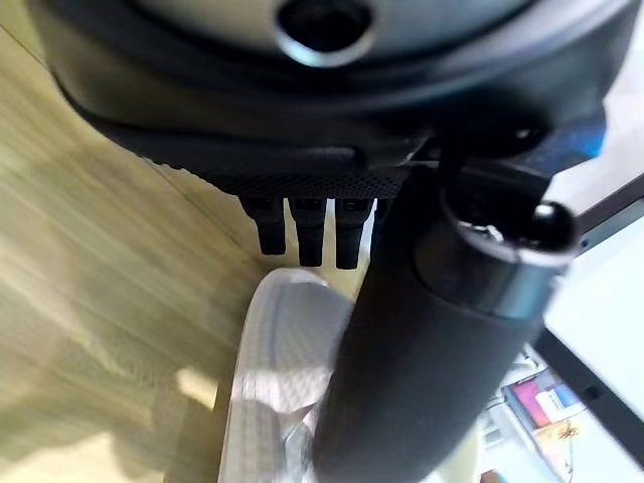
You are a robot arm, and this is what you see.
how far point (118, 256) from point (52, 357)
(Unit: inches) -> About 1.8 in apart.
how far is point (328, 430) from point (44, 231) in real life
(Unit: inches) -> My estimate is 4.4 in.
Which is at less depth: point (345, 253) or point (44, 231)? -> Closer: point (44, 231)
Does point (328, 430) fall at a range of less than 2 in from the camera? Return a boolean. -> false
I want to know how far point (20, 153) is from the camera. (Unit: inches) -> I'd estimate 4.4 in.
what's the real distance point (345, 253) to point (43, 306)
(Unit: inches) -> I get 4.6 in.
